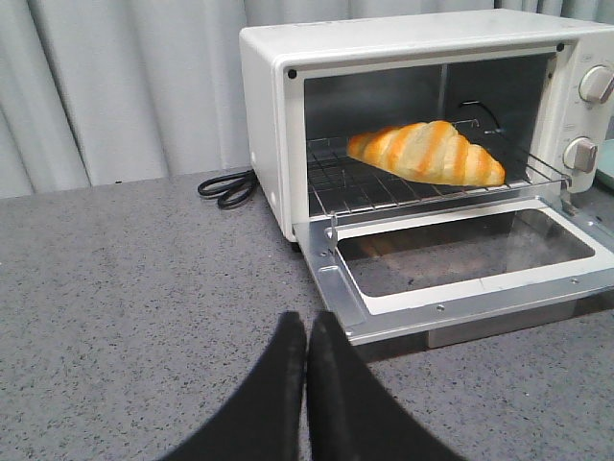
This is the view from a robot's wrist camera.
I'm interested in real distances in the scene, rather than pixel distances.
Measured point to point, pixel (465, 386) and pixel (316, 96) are 15.1 inches apart.
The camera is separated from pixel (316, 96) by 23.3 inches.
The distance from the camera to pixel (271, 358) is 3.5 inches.
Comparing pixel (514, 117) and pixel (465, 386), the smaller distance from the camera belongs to pixel (465, 386).
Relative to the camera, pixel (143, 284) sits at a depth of 18.1 inches.
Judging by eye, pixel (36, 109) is 23.2 inches from the camera.
